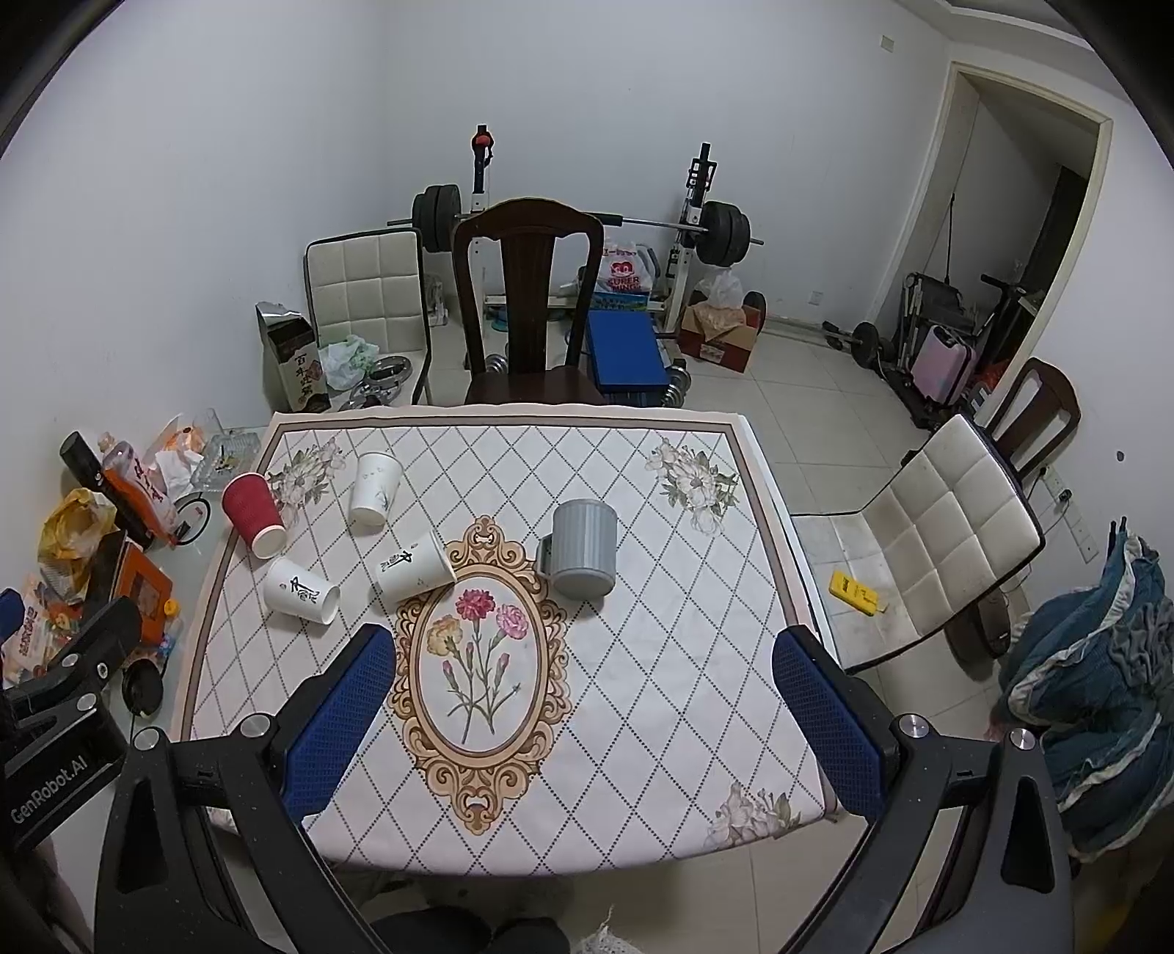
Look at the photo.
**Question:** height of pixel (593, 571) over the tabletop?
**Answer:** It's 67 mm up.

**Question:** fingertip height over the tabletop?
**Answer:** The tips are 381 mm up.

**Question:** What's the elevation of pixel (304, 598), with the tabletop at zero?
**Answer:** Its height is 52 mm.

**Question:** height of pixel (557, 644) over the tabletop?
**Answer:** Its height is 0 mm.

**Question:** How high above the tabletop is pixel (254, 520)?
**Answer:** Its height is 61 mm.

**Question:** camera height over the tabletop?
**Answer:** The camera is at 505 mm.

